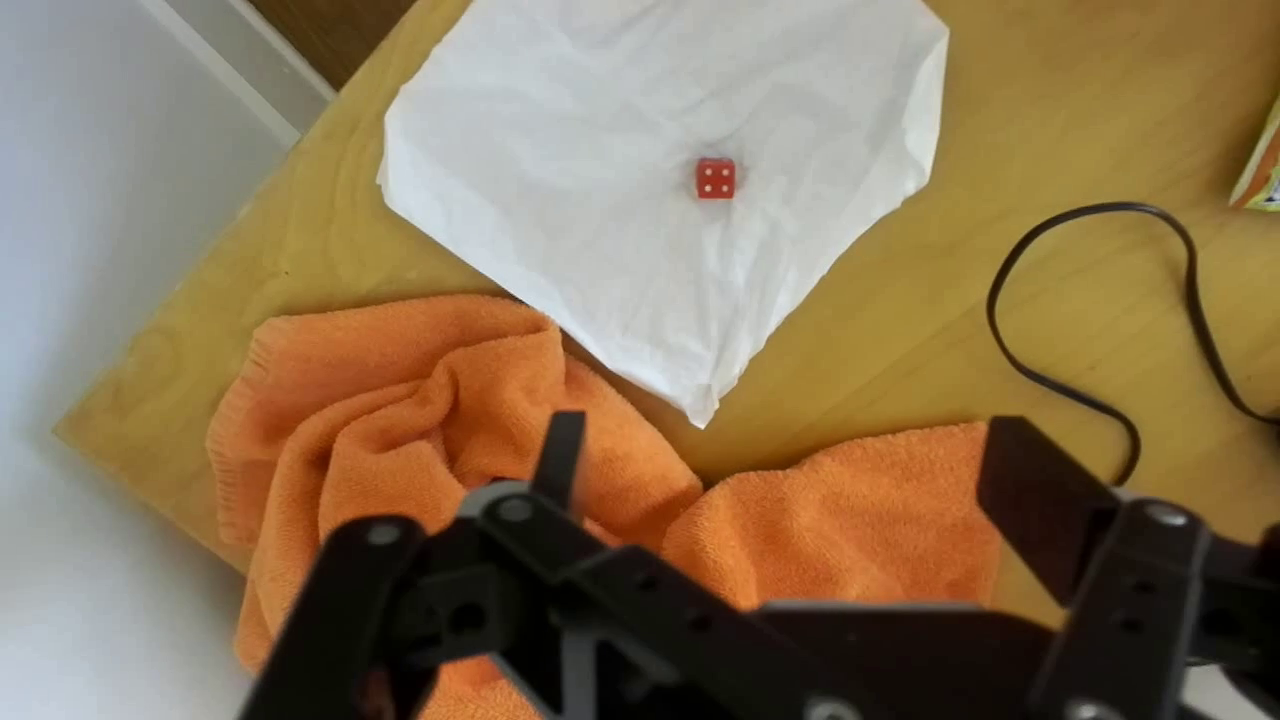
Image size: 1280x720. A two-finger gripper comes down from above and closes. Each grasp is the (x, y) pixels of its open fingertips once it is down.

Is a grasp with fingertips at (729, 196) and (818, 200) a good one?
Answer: No

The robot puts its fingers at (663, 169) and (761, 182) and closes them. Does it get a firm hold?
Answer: Yes

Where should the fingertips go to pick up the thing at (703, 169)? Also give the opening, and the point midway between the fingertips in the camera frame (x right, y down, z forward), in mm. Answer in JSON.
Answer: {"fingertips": [[667, 172], [756, 181]], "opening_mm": 39, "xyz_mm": [30, -81, 322]}

